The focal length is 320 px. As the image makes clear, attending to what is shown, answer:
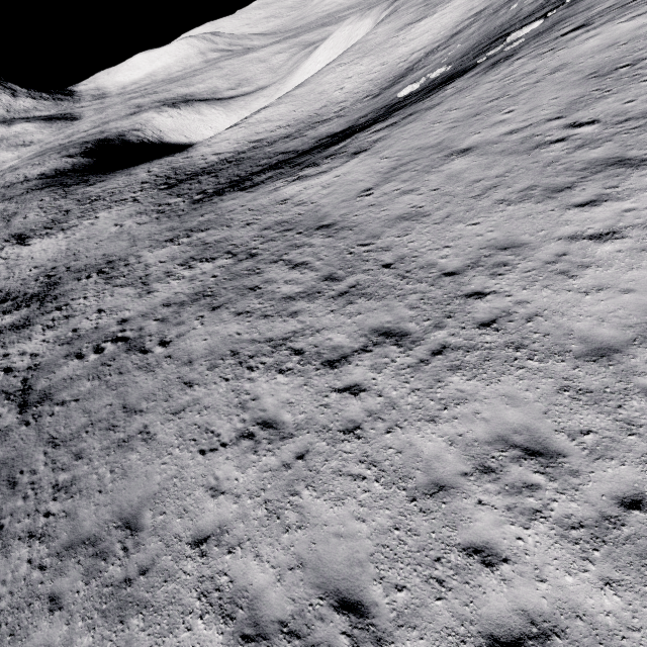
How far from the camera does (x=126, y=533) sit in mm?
7871

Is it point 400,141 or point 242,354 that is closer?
point 242,354

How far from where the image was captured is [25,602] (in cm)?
750

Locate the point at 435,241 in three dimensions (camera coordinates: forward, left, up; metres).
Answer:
(10.84, -3.74, 2.76)

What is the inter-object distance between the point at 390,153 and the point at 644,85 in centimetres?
980

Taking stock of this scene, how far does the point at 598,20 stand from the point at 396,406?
21617 millimetres

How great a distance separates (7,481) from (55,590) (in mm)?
5285

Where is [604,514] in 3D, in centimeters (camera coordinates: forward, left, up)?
(493, -427, -290)

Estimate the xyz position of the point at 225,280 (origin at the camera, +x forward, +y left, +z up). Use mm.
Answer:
(15312, 4618, 2034)

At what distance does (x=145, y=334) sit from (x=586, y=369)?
15.5m

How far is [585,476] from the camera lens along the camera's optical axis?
17.4ft

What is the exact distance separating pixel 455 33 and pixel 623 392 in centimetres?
4531

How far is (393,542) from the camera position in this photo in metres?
5.75

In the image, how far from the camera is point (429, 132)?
16.8m

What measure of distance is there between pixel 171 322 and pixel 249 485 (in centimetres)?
928

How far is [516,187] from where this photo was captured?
423 inches

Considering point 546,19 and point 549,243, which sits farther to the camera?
point 546,19

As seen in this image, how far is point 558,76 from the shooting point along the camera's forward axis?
13977mm

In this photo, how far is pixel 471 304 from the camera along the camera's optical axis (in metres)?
8.50

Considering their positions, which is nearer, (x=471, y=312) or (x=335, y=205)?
(x=471, y=312)

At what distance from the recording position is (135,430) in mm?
10305

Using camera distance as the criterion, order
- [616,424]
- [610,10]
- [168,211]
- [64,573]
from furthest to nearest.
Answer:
[168,211], [610,10], [64,573], [616,424]

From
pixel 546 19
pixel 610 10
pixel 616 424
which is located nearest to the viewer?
pixel 616 424
